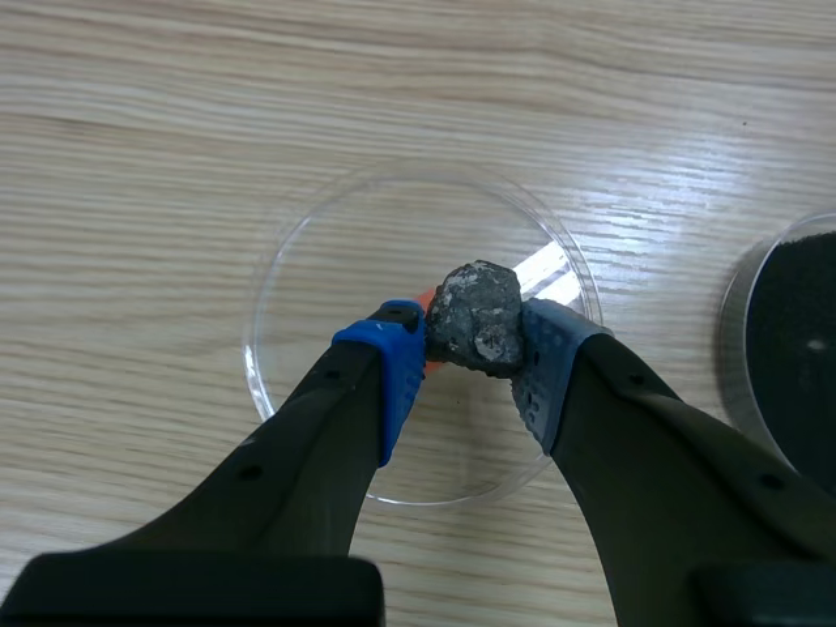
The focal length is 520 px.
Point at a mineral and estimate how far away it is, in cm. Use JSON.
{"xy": [477, 318], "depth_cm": 13.4}
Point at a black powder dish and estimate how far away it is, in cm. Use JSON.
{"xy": [790, 354], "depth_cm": 13.7}
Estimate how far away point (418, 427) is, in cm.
13.9
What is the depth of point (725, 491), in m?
0.071
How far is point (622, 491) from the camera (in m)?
0.097
